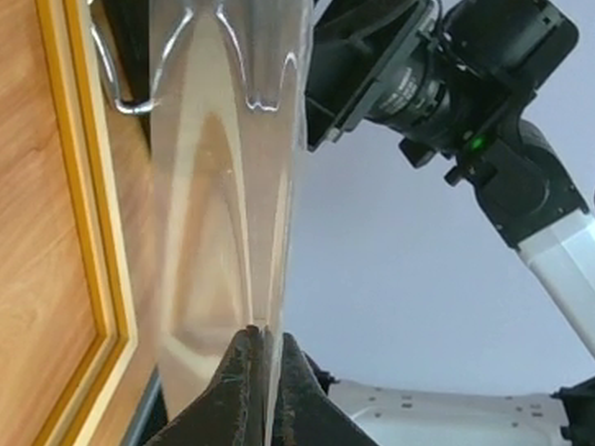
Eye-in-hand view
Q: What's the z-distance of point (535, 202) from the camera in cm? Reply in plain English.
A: The camera's distance to point (535, 202) comes out to 46cm.
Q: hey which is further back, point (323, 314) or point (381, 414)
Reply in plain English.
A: Checking point (323, 314) against point (381, 414), the farther from the camera turns out to be point (323, 314).
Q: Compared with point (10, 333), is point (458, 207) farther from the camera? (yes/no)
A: yes
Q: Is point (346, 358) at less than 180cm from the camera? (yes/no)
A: yes
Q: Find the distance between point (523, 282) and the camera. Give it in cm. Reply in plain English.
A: The image puts point (523, 282) at a depth of 88cm.
